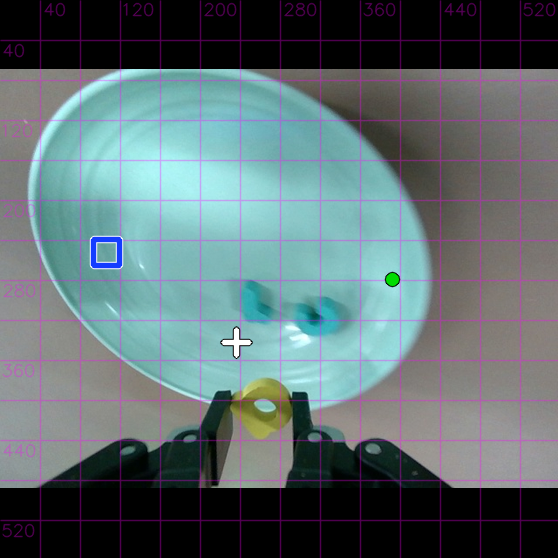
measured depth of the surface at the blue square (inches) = 8
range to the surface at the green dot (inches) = 6
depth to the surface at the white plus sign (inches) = 9
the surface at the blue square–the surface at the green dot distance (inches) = 6
